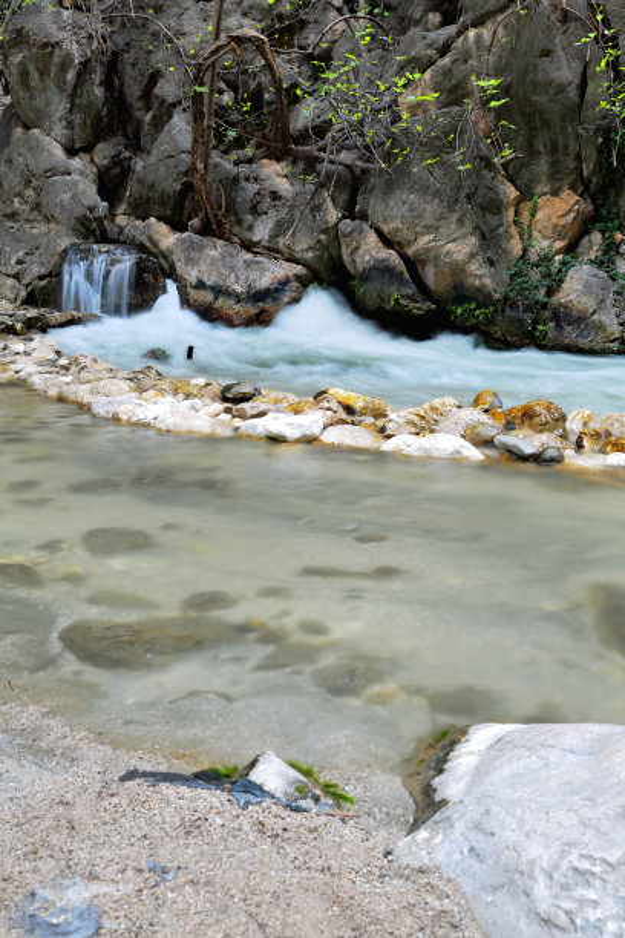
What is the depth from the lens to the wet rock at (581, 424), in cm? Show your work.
Opposite edges: (589, 410), (567, 441)
True size across the line of sight ≈ 35.2 cm
Apparent size = √((589 − 567)² + (441 − 410)²) = 38 px
Focal length ≈ 630 px
Distance = focal length × true size / apparent size = 630 × 35.2 / 38 = 583.6 cm
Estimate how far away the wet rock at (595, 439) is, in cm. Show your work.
Opposite edges: (576, 438), (610, 438)
True size across the line of sight ≈ 29.8 cm
Apparent size = 610 − 576 = 34 px
Distance = focal length × true size / apparent size = 630 × 29.8 / 34 = 552.2 cm
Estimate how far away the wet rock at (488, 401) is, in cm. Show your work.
Opposite edges: (469, 405), (502, 405)
True size across the line of sight ≈ 34.2 cm
Apparent size = 502 − 469 = 33 px
Distance = focal length × true size / apparent size = 630 × 34.2 / 33 = 652.9 cm
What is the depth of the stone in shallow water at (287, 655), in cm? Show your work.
Opposite edges: (259, 660), (320, 651)
True size across the line of sight ≈ 21.0 cm
Apparent size = √((320 − 259)² + (660 − 651)²) = 62 px
Distance = focal length × true size / apparent size = 630 × 21.0 / 62 = 213.4 cm
